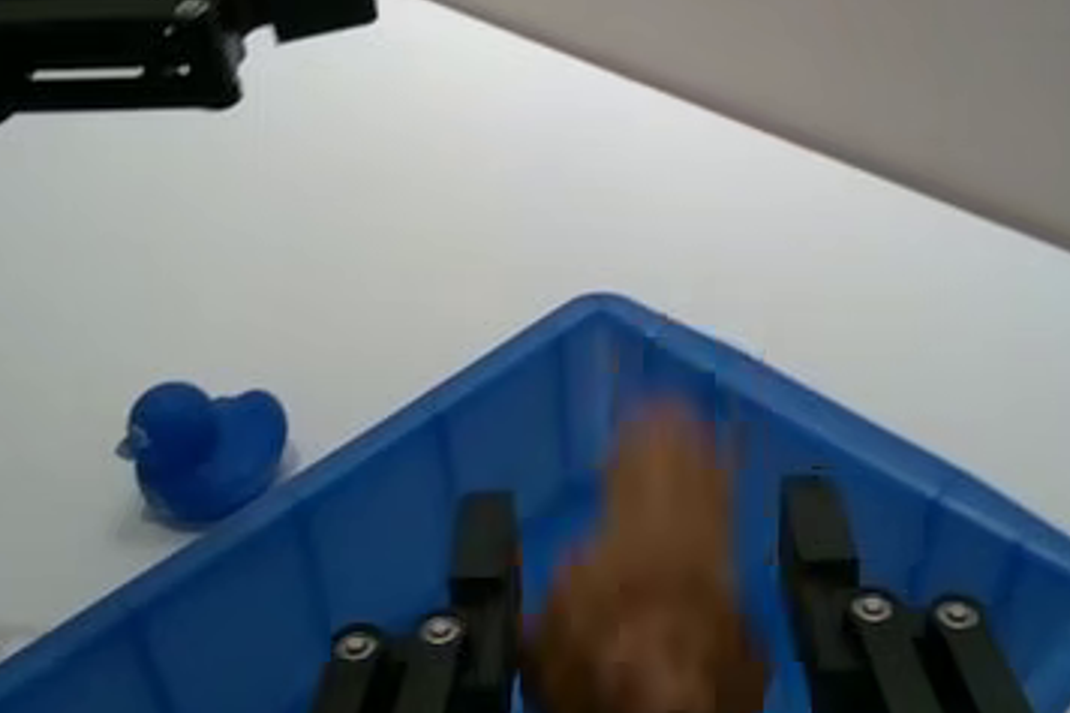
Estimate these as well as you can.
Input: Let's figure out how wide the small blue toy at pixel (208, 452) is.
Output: 4.9 centimeters
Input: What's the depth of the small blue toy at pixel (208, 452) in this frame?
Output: 37.5 centimeters
